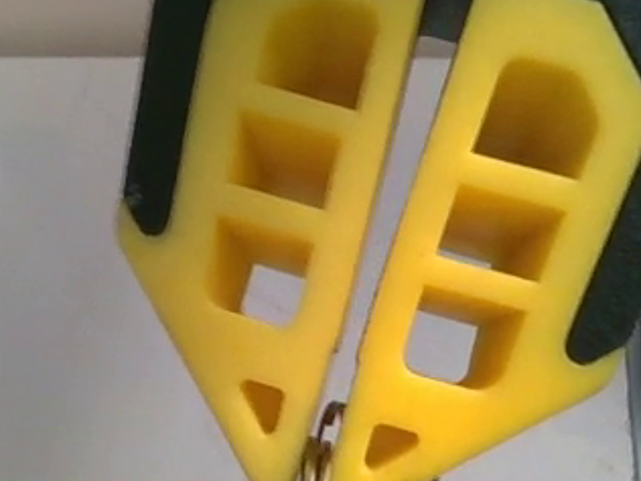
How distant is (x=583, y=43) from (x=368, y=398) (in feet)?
0.136

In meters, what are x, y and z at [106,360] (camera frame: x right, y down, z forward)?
(-0.153, 0.086, 0.563)

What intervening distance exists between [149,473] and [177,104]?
45.5cm

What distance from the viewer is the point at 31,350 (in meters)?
0.576

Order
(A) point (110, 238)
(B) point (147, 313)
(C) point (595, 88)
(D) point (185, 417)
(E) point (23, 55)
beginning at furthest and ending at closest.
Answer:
1. (E) point (23, 55)
2. (A) point (110, 238)
3. (B) point (147, 313)
4. (D) point (185, 417)
5. (C) point (595, 88)

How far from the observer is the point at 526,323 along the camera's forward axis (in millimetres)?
82

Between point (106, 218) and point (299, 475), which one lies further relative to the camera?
point (106, 218)

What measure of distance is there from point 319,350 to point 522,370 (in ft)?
0.070

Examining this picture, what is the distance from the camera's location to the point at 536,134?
0.088 meters

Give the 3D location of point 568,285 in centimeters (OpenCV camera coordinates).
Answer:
(2.5, 0.5, 8.1)

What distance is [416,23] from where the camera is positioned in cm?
7.9

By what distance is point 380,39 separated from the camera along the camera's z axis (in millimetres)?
80

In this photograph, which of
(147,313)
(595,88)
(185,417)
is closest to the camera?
(595,88)

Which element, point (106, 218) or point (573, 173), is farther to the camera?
point (106, 218)

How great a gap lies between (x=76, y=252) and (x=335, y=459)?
1.935 feet

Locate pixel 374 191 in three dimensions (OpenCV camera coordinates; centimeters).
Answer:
(0.5, -0.5, 8.2)

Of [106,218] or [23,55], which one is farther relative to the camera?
[23,55]

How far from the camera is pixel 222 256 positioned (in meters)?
0.088

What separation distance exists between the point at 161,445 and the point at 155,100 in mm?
460

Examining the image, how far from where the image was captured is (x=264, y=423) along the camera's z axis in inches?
3.51

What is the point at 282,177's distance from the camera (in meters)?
0.091

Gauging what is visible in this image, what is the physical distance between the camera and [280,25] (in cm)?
8.1
